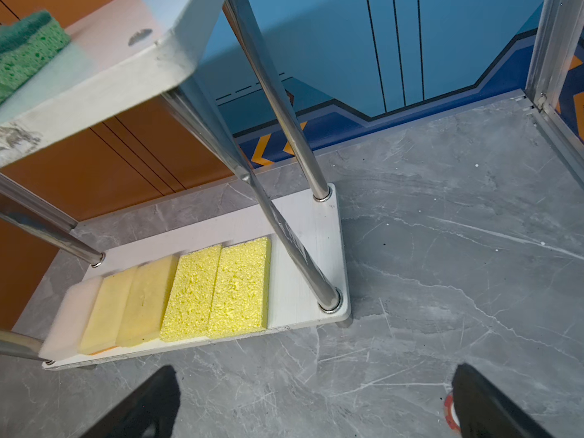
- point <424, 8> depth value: 0.413 meters
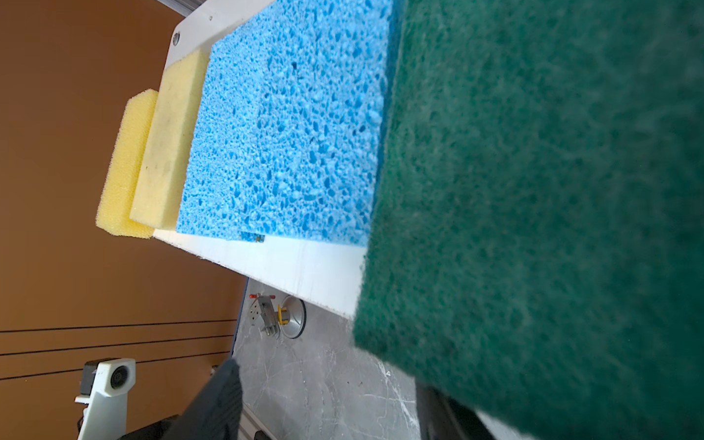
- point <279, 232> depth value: 0.128 meters
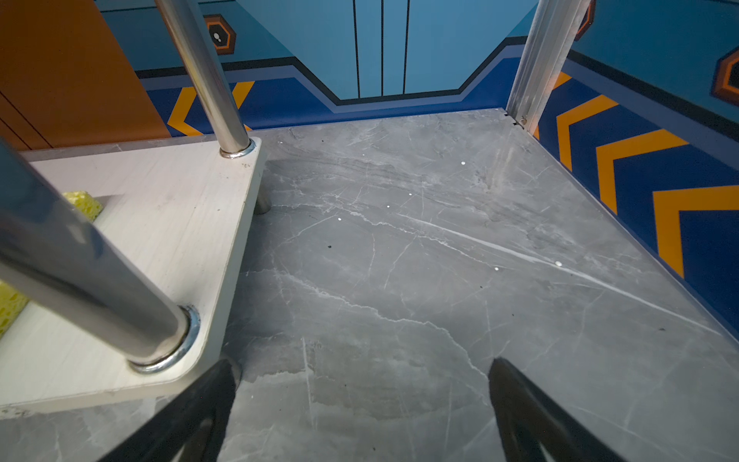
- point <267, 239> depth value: 0.247 meters
